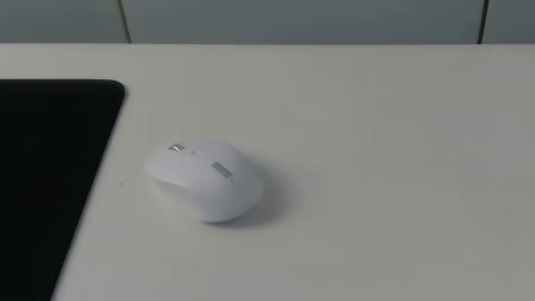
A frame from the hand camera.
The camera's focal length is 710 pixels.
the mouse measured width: 2.1 inches
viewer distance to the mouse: 19.7 inches
